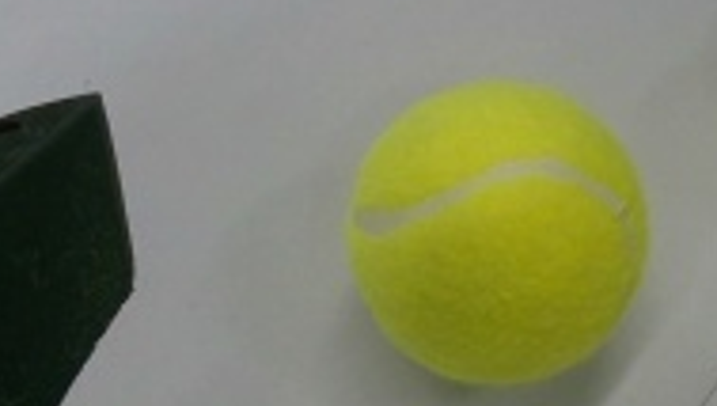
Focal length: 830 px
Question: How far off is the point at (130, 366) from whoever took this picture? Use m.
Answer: 0.207 metres.

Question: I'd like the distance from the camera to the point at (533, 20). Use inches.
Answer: The camera is 9.9 inches from the point at (533, 20).

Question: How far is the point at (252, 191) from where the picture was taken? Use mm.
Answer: About 228 millimetres from the camera.

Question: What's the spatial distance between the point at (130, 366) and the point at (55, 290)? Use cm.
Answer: Straight line: 13.0 centimetres.

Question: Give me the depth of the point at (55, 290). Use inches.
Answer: Maybe 3.3 inches.

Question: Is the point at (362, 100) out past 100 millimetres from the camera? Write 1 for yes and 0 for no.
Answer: 1

